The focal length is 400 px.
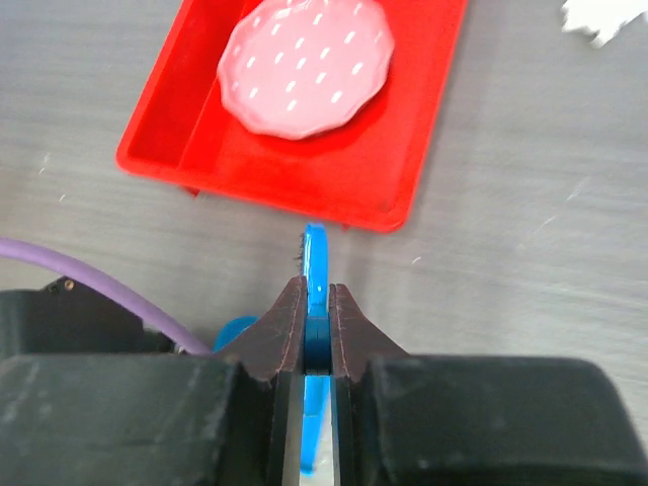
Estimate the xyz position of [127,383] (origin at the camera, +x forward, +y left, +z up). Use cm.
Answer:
(3.3, 1.7, -1.2)

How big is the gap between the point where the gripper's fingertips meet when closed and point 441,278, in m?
0.251

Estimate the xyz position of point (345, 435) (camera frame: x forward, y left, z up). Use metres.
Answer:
(0.061, -0.003, -0.030)

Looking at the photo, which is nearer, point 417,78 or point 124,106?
point 417,78

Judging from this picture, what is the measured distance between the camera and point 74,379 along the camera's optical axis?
0.033 metres

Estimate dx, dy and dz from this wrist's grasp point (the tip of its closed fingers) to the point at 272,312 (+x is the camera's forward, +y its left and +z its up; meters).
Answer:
(-0.042, 0.011, -0.001)

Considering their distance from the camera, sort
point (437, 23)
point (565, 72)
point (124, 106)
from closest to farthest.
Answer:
point (565, 72) < point (437, 23) < point (124, 106)

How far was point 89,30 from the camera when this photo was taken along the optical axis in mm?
552

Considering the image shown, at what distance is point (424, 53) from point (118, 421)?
1.571 feet

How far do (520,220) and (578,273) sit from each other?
0.068m

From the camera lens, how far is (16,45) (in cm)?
57.2

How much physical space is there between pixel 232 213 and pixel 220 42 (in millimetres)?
215

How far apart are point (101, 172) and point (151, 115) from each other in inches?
5.19

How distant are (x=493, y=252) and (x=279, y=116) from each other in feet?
0.866

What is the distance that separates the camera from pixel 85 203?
0.476m

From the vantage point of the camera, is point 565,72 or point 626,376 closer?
point 626,376

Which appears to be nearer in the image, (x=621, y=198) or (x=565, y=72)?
(x=621, y=198)

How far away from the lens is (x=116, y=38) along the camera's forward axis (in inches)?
21.16

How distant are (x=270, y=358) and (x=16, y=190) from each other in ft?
1.902

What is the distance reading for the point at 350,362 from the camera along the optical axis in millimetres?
74

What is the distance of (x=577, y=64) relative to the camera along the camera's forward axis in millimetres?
402

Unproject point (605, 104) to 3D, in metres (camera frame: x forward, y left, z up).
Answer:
(0.385, -0.276, 0.136)

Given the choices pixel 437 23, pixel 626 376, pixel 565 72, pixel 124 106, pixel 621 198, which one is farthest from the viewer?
pixel 124 106

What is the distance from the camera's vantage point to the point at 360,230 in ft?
1.312

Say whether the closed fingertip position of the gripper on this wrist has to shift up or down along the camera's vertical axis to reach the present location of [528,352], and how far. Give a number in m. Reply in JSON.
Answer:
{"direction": "down", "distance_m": 0.078}

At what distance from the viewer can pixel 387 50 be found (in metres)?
0.425

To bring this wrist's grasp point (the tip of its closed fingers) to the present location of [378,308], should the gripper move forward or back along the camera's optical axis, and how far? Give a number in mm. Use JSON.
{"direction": "forward", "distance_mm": 228}
